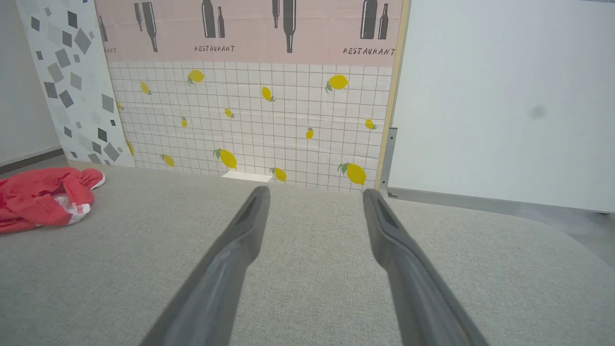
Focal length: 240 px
Prompt: Depth estimate for the spot at (433, 50), please.
Response: approximately 863 millimeters

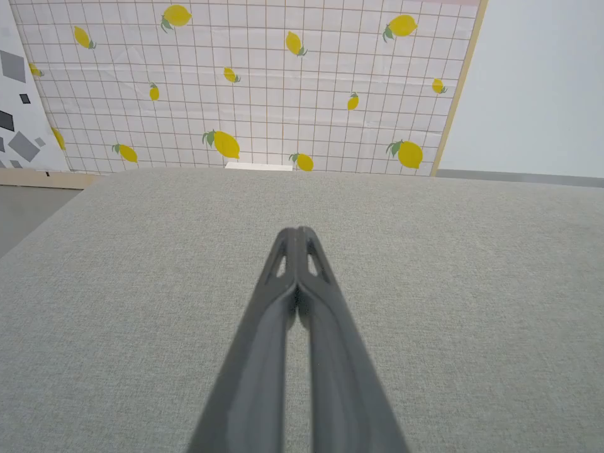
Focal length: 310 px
Prompt: Depth estimate for the spot at (547, 394), please.
Response: approximately 225 millimeters

